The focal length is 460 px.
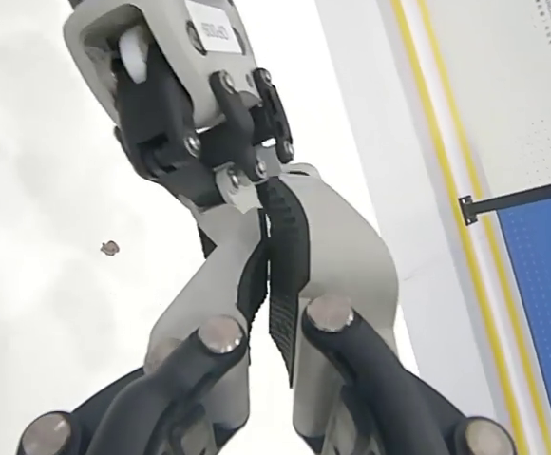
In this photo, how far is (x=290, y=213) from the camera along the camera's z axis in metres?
0.114

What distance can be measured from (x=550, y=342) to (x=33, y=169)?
7.016 feet

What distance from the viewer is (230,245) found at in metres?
0.118

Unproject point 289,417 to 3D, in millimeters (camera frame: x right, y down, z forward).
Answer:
(10, 176, 434)

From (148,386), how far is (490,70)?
80.34 inches

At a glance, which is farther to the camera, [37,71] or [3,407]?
[37,71]

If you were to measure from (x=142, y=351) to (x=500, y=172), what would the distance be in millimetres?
1865

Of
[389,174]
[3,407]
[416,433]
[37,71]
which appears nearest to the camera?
[416,433]

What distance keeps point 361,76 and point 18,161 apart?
1.542 metres

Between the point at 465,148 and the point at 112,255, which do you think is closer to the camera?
the point at 112,255

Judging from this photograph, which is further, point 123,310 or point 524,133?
point 524,133

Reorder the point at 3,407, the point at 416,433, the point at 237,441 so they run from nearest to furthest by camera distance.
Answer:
the point at 416,433, the point at 3,407, the point at 237,441

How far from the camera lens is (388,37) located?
6.037 ft

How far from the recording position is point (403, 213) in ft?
5.653

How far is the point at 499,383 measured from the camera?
6.641ft

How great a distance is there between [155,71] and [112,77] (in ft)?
0.073

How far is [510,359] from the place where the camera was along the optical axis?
2.030 m

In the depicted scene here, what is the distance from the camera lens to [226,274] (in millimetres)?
109

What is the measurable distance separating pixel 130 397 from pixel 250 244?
0.049 m

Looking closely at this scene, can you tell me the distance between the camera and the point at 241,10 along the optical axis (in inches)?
18.95

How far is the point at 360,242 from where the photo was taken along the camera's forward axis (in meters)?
0.109

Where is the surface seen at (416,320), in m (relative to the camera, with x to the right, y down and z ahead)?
(0.491, 0.353, 1.670)

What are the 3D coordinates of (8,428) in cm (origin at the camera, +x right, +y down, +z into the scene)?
(-16.1, 12.2, 28.6)
